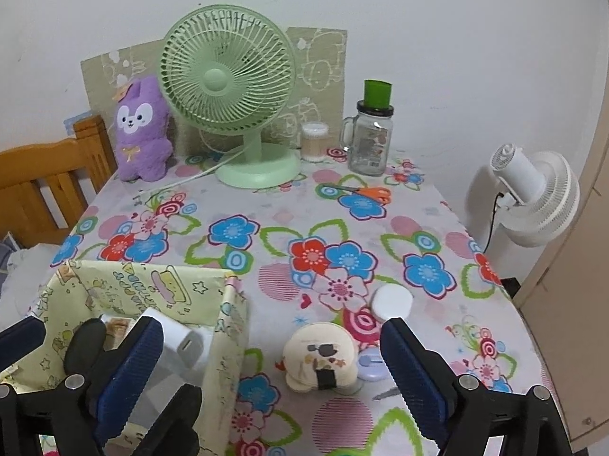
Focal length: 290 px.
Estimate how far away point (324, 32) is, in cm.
48.5
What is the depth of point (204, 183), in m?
0.554
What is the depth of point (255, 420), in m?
0.234
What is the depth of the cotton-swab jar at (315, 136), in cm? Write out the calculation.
Actual size ≈ 8.7 cm
Edge pixels: (315, 121), (315, 162)
Apparent size = 162 − 121 = 41 px
Depth = focal length × actual size / apparent size = 290 × 8.7 / 41 = 61.5 cm
